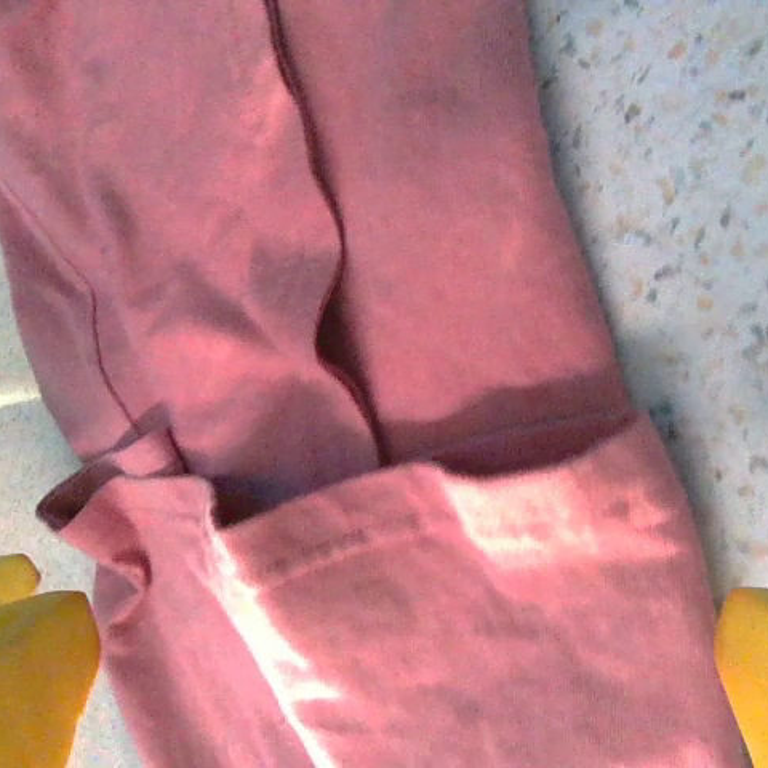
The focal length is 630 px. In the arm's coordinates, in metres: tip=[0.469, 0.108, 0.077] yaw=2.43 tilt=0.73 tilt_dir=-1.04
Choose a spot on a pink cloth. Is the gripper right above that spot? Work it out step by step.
Pink cloth: pixel (373, 503)
Going straight down, the gripper lands at: (546, 520)
Error right in the picture ≈ -0.044 m
Error up in the picture ≈ -0.007 m (as if seen from straight overhead; perspective puts the point's pixel above the landing spot)
Picture right, in the arm's axes = (cos(yaw), sin(yaw)) = (cos(2.43), sin(2.43)) = (-0.757, 0.653)
Picture up, in the arm's axes = (-sin(yaw), cos(yaw)) = (-0.653, -0.757)
Move = error right × picture right + error up × picture up = -0.044 × (-0.757, 0.653) + (-0.007) × (-0.653, -0.757) = (0.038, -0.023) m
Target = tip + move = (0.469, 0.108) + (0.038, -0.023) = (0.507, 0.085) m
Length of the move = √(0.038² + (-0.023)²) = 0.044 m
Lined up (within 0.02 m)? 0.044 ≥ 0.02, so no
